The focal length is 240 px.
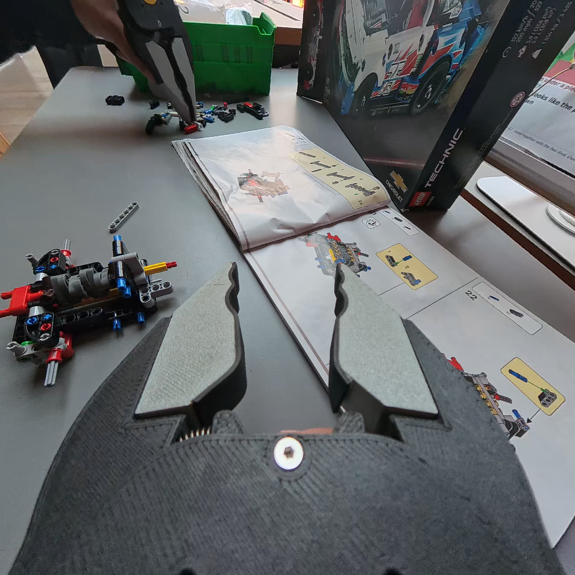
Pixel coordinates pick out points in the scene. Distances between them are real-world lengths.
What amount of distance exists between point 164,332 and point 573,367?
282 mm

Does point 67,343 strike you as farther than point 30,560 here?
Yes

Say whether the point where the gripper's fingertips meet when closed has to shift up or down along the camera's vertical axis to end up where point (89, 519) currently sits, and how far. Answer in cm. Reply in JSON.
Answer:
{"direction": "down", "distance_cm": 5.4}

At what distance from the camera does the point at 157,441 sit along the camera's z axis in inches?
2.17

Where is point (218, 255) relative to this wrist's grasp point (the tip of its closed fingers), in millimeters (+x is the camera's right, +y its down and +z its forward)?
(-67, -18, 84)

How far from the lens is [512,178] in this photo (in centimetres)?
25.5

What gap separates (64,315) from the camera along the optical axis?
181 millimetres

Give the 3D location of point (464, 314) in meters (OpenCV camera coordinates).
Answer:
(0.152, 0.023, 0.207)

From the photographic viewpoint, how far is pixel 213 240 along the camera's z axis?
249 mm

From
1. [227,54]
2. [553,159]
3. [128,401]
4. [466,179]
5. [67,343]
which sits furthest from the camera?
[227,54]

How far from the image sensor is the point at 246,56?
46.4cm

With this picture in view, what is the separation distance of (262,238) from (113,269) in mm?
125

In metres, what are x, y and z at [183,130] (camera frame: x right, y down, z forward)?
(-0.170, -0.258, 0.395)

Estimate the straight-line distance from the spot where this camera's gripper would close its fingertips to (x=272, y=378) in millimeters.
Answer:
80

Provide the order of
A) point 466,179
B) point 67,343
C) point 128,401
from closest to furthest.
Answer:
point 128,401 < point 67,343 < point 466,179

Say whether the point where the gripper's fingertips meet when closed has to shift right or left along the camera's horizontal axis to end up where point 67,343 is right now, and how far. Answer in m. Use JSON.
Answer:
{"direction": "left", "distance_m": 0.151}

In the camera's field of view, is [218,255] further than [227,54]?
No

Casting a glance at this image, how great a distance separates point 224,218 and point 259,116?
0.302 meters

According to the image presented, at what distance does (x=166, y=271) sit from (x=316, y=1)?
21.62 inches

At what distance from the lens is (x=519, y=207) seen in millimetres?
316

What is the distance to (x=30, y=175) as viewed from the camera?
0.294 meters

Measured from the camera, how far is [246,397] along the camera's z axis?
16.0 cm

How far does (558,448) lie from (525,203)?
0.309 meters

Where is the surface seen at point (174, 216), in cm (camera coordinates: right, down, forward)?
(-12.4, -7.8, 26.6)

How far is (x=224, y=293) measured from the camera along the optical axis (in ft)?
0.347

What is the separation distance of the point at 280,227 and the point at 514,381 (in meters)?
0.226

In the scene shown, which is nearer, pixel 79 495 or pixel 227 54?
pixel 79 495
